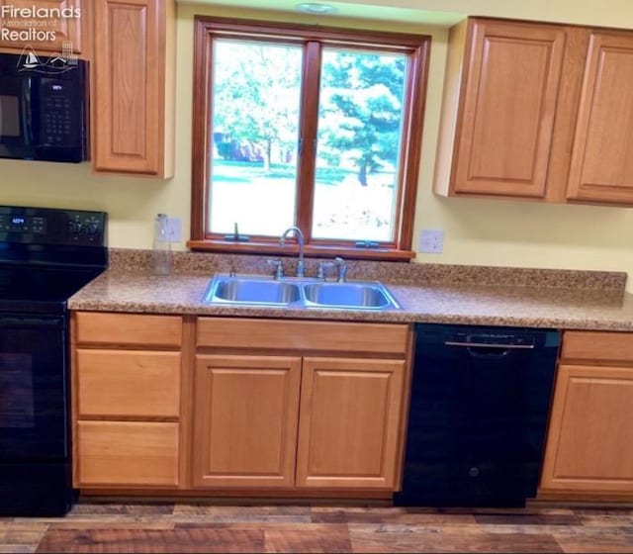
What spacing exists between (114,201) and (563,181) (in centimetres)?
200

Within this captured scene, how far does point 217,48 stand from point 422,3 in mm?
923

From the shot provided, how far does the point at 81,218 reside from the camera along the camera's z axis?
2.60 meters

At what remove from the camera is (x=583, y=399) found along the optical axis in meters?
2.37

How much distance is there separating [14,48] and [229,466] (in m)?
1.84

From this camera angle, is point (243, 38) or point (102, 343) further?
point (243, 38)

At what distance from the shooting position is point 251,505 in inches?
97.0

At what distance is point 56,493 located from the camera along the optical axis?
227 centimetres

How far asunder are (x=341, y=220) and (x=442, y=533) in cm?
146

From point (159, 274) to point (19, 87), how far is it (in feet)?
3.06

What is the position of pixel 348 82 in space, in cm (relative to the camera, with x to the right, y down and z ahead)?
(15, -90, 270)

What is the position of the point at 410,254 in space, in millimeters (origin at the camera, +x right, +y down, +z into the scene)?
(454, -107, 2785)

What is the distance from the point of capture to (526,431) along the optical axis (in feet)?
7.81

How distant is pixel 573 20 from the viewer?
2.39m

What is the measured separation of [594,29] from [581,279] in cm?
115

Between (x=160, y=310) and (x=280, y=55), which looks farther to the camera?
(x=280, y=55)

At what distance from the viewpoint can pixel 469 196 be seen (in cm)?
254

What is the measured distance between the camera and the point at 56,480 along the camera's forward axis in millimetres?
2252

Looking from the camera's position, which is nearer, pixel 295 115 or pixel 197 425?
pixel 197 425

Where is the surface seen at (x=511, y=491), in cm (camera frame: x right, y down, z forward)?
(83, 91, 245)

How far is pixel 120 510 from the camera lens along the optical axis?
2379 mm
